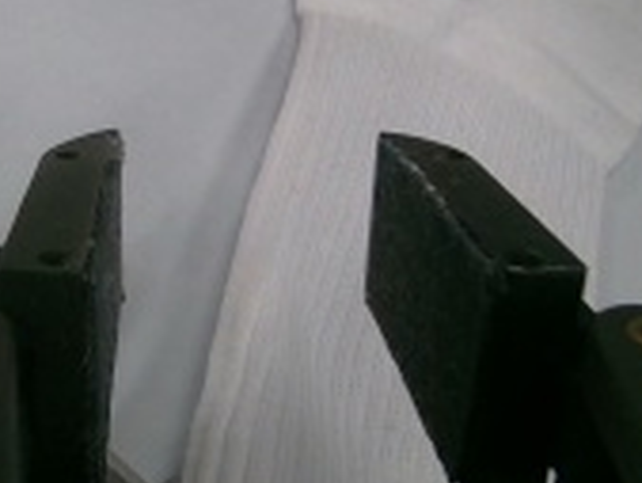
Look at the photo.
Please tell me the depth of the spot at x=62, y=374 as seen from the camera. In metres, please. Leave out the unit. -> 0.07
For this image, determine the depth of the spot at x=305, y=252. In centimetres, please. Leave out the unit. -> 15
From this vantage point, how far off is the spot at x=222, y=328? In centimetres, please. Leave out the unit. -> 14
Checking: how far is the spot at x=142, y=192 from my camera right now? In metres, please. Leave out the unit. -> 0.14
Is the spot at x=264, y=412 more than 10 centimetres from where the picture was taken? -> Yes.
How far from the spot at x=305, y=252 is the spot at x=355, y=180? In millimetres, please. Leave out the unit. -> 19
